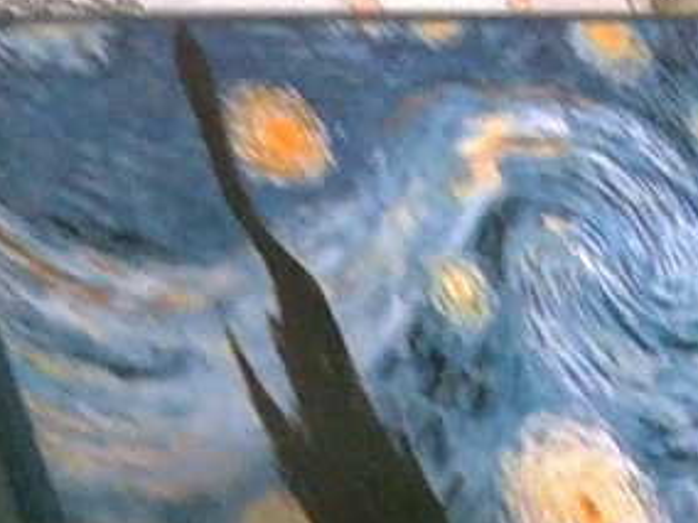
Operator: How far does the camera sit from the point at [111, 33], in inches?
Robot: 4.0 inches
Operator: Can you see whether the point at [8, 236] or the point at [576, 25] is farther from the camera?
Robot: the point at [576, 25]
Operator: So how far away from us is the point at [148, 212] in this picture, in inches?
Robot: 3.7 inches
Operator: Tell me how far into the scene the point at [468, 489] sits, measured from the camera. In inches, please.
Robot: 4.0 inches
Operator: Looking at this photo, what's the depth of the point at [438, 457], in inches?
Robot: 3.9 inches
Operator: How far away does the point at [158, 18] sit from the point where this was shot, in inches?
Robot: 4.2 inches
